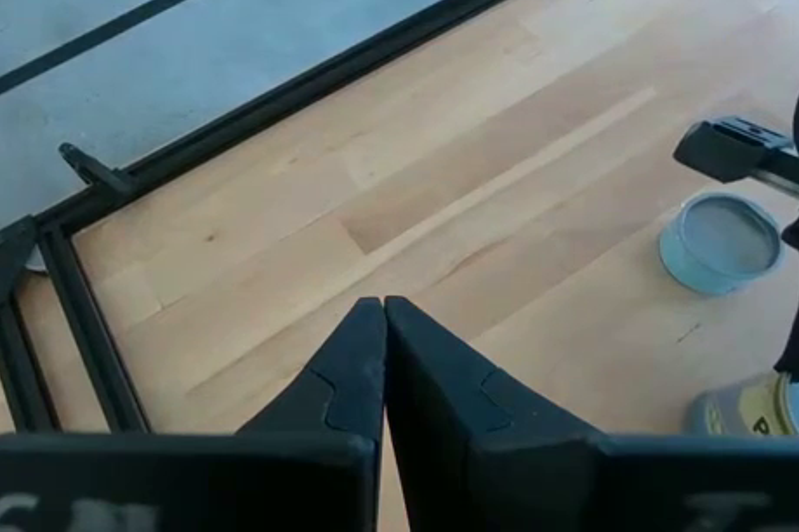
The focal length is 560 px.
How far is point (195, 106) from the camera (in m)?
1.60
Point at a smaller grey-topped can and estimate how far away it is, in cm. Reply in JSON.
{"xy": [719, 239], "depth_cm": 38.1}
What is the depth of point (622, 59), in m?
0.49
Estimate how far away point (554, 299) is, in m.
0.40
